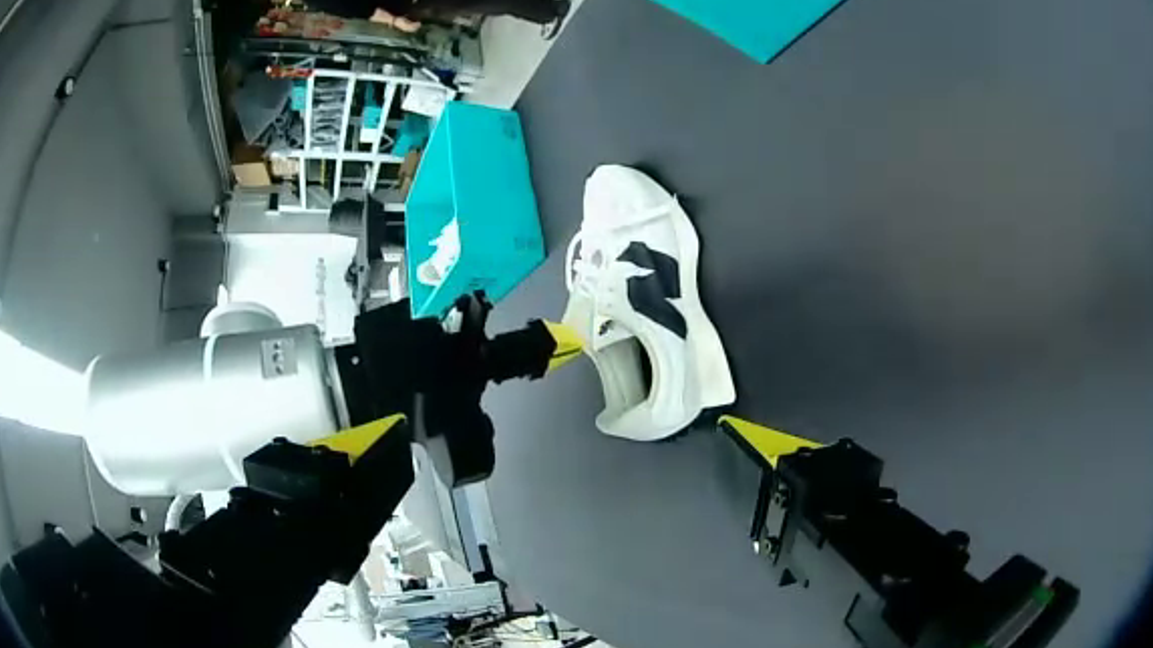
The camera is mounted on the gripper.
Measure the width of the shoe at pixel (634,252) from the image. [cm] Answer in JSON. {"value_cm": 13}
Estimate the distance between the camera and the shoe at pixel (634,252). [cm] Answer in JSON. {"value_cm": 39}
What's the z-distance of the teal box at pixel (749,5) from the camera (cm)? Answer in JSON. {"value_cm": 25}
